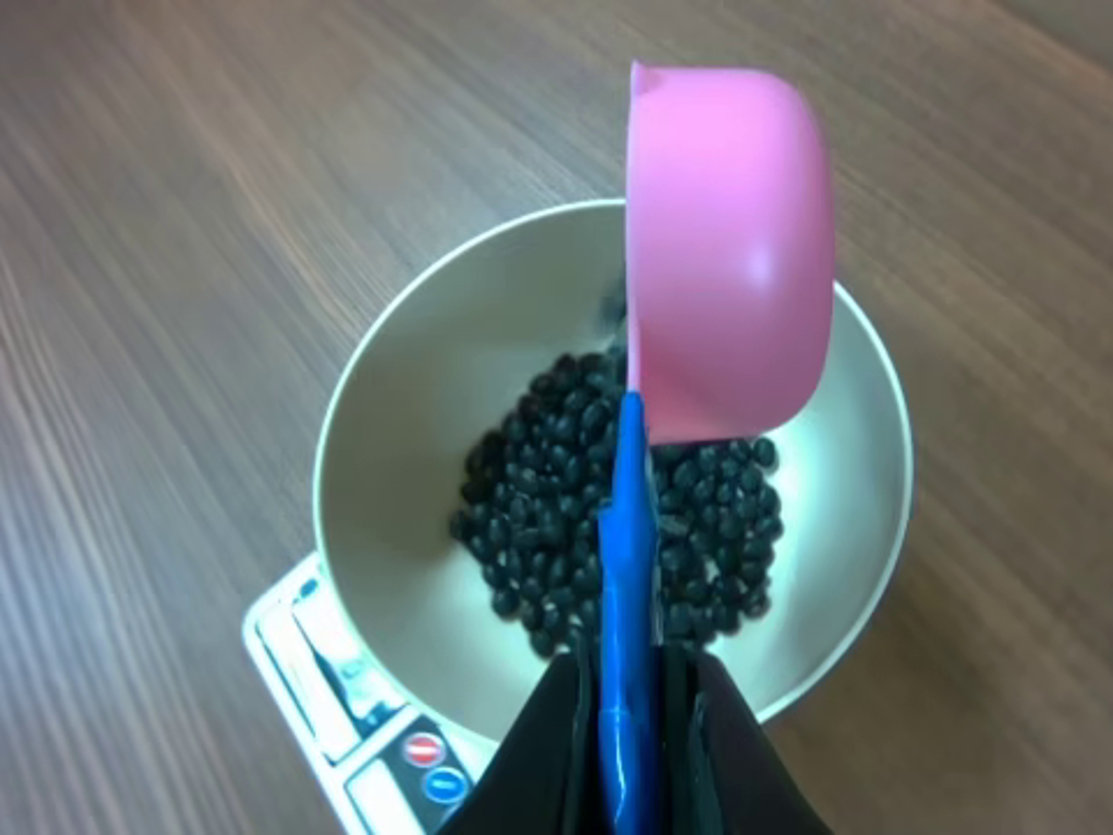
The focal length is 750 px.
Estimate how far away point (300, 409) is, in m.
0.35
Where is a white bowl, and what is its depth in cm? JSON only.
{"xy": [497, 309], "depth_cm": 26.2}
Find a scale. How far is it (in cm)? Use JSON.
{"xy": [399, 773], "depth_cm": 26.1}
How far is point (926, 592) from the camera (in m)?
0.28
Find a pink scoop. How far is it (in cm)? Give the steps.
Position in the image: (729, 235)
Opposite edges: (627, 252), (833, 252)
Span in the image = 833 − 627 = 206 px
True span ≈ 3.5 cm
Distance = focal length × true span ÷ span in the image = 750 × 3.5 ÷ 206 = 12.7 cm
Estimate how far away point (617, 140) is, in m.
0.39
